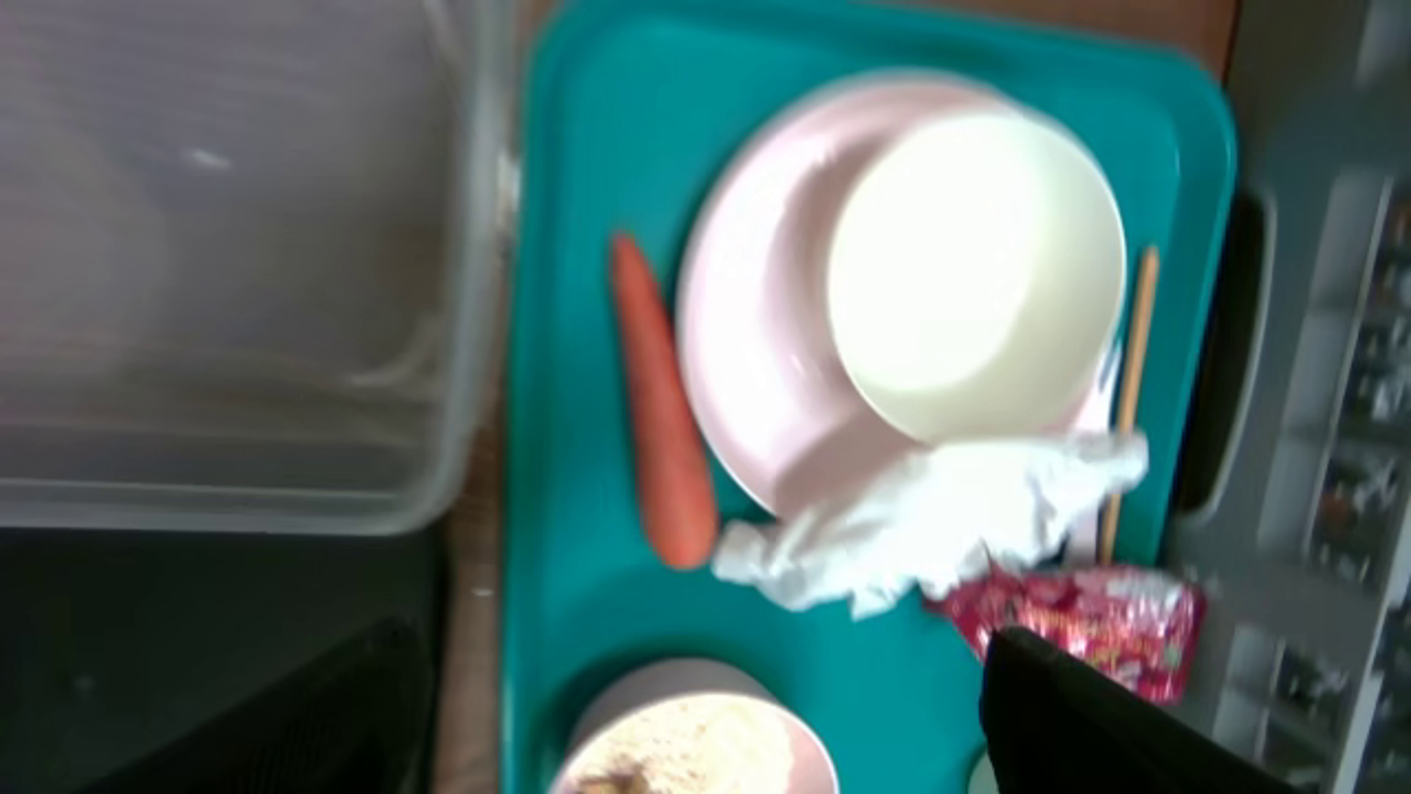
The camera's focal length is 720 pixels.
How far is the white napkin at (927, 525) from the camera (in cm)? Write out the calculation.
True span ≈ 15.2 cm
Opposite edges: (754, 586), (1145, 449)
Span in the image = √((1145 − 754)² + (586 − 449)²) = 414 px
Distance = focal length × true span ÷ span in the image = 720 × 15.2 ÷ 414 = 26.4 cm
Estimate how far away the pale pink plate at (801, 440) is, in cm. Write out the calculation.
True span ≈ 16.6 cm
Opposite edges: (756, 497), (877, 75)
Span in the image = √((877 − 756)² + (497 − 75)²) = 439 px
Distance = focal length × true span ÷ span in the image = 720 × 16.6 ÷ 439 = 27.2 cm
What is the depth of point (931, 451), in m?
0.252
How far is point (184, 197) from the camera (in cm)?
24.0
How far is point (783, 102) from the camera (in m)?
0.276
